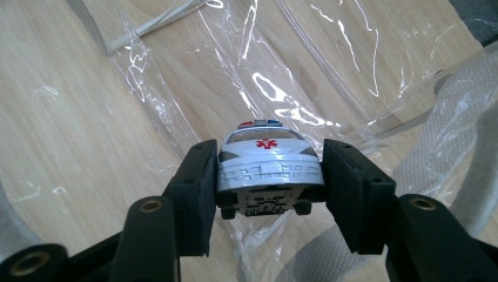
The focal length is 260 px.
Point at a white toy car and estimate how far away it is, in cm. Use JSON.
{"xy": [270, 179], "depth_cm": 8.6}
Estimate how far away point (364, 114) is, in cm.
29.3
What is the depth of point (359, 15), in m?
0.313
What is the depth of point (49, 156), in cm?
23.2
